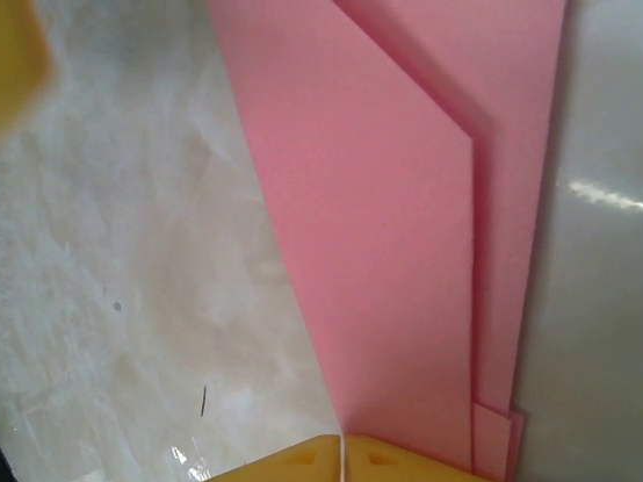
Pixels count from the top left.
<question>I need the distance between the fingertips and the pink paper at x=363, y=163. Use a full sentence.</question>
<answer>Right now, the pink paper at x=363, y=163 is 5.8 cm from the gripper tips.</answer>
